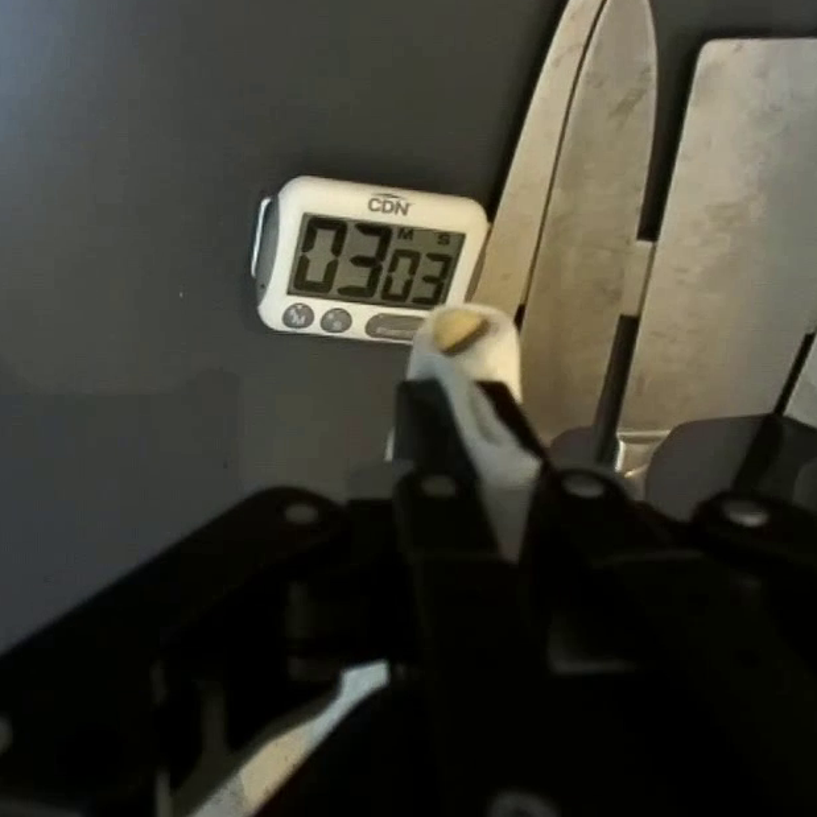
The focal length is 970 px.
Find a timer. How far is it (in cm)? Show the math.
Position in the image: (367, 251)
Edges: (253, 248), (471, 277)
Span in pixels = √((471 − 253)² + (277 − 248)²) = 220 px
True span ≈ 8.4 cm
Depth = focal length × true span / span in pixels = 970 × 8.4 / 220 = 37.0 cm
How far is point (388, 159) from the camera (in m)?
0.366
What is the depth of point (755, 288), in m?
0.407
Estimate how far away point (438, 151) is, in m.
0.367
